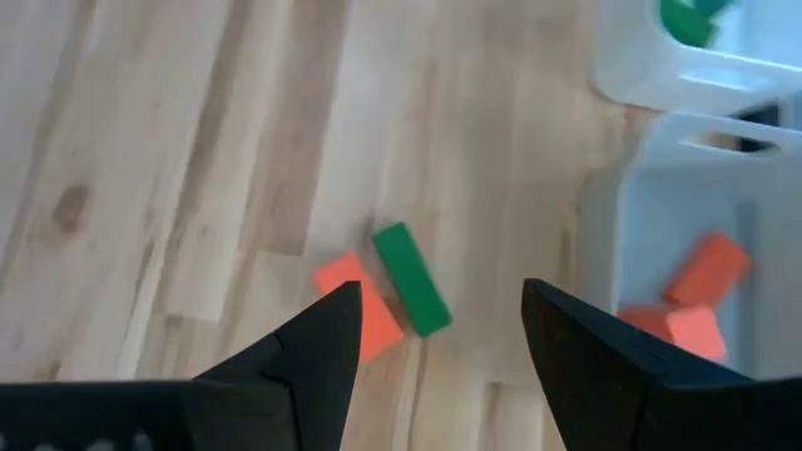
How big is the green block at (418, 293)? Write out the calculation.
Real span ≈ 7.3 cm
Endpoints: (387, 229), (436, 329)
Span in the image = sqrt((436 - 387)^2 + (329 - 229)^2) = 111 px
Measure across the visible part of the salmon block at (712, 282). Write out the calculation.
Real span ≈ 3.3 cm
Endpoints: (690, 262), (726, 295)
Span in the image = sqrt((726 - 690)^2 + (295 - 262)^2) = 49 px
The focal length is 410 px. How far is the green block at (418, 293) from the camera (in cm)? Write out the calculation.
Depth = focal length * real span / span in the image = 410 * 7.3 / 111 = 27.0 cm
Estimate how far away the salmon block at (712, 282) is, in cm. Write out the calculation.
Depth = focal length * real span / span in the image = 410 * 3.3 / 49 = 27.6 cm
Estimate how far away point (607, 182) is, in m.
0.267
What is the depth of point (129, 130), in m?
0.275
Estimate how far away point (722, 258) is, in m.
0.287
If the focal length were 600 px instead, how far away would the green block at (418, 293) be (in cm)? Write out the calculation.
Depth = focal length * real span / span in the image = 600 * 7.3 / 111 = 39.5 cm
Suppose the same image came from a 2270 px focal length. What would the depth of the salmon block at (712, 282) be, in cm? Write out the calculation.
Depth = focal length * real span / span in the image = 2270 * 3.3 / 49 = 152.9 cm
